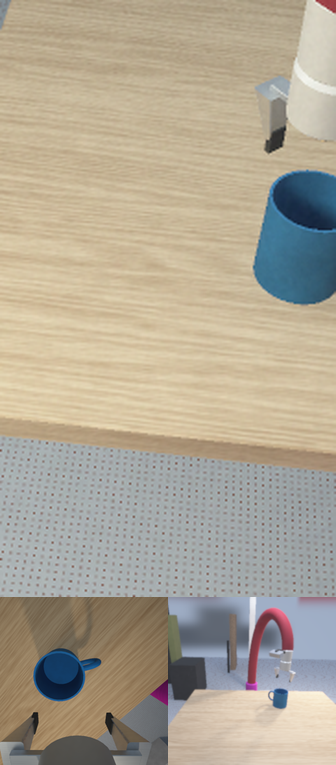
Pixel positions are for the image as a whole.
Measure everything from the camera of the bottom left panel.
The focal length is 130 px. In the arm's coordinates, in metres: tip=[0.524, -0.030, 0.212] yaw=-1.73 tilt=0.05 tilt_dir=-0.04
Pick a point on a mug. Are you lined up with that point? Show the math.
Mug: at (61, 674)
Where the gripper would land: (69, 683)
Offset right in the picture ≈ -0.017 m
Offset up in the picture ≈ 0.023 m
Picture right, in the arm's axes = (cos(yaw), sin(yaw)) = (cos(-1.73), sin(-1.73)) = (-0.159, -0.987)
Picture up, in the arm's axes = (-sin(yaw), cos(yaw)) = (0.987, -0.159)
Move = offset right × picture right + offset up × picture up = -0.017 × (-0.159, -0.987) + 0.023 × (0.987, -0.159) = (0.025, 0.013) m
New position = tip + move = (0.524, -0.030) + (0.025, 0.013) = (0.549, -0.017) m
Distance to move = √(0.025² + 0.013²) = 0.028 m
Lined up (within 0.02 m)? 0.028 ≥ 0.02, so no
